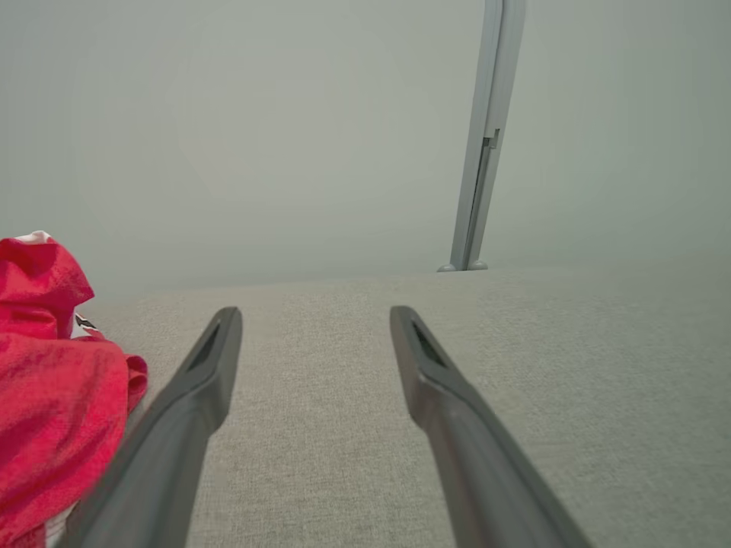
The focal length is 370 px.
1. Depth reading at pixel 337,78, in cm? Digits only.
62.2
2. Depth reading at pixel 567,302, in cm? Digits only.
41.2
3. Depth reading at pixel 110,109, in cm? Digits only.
57.1
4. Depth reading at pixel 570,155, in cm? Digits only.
76.2
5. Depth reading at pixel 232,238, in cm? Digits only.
70.5
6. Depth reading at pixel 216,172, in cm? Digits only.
64.7
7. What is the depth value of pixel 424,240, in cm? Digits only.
78.1
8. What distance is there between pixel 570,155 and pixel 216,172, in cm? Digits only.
66.5
